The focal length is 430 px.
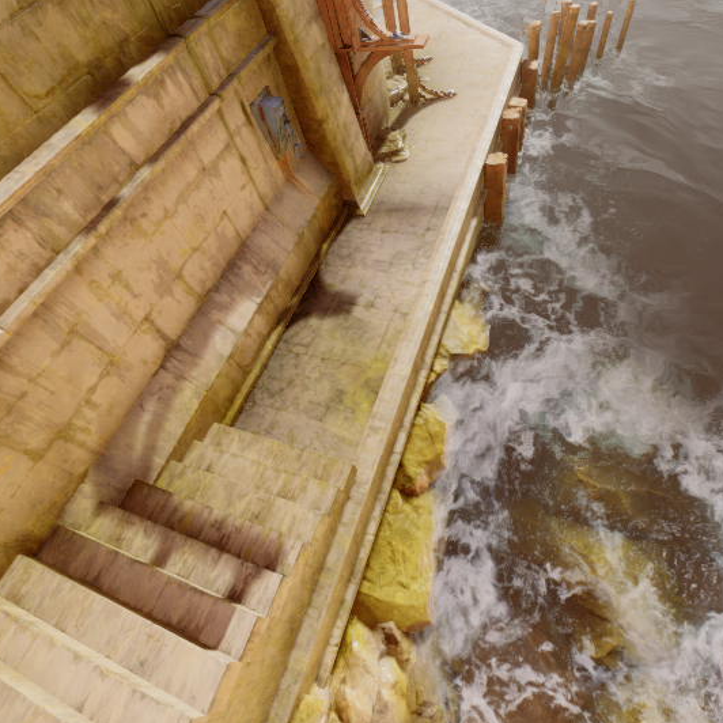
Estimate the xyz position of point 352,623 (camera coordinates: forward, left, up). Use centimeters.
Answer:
(594, 10, -348)

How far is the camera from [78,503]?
5.14 metres

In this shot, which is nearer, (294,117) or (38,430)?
(38,430)

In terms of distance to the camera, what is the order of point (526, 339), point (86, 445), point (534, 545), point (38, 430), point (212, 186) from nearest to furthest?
1. point (38, 430)
2. point (86, 445)
3. point (212, 186)
4. point (534, 545)
5. point (526, 339)

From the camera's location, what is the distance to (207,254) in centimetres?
620

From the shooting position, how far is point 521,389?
8496 millimetres

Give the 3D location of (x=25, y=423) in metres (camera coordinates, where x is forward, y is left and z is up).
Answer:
(4.49, 3.31, -0.60)

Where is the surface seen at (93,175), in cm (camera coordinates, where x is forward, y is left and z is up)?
(454, 275, 191)

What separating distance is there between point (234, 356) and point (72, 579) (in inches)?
125

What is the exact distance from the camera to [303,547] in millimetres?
4694

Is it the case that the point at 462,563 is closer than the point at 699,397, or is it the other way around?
the point at 462,563

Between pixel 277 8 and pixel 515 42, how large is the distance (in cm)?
775

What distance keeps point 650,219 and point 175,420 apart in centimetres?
1100

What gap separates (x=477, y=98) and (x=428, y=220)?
4.22 meters

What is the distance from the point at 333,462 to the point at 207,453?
5.64ft

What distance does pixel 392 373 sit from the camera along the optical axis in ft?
21.3

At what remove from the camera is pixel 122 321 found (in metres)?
5.22

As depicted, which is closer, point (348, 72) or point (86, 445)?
point (86, 445)

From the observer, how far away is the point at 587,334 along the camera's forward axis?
8.77 m

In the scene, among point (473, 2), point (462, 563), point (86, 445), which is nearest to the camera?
point (86, 445)

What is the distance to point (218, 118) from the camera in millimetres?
5859

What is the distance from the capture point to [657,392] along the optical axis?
738cm

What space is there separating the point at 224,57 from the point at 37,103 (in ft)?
8.50
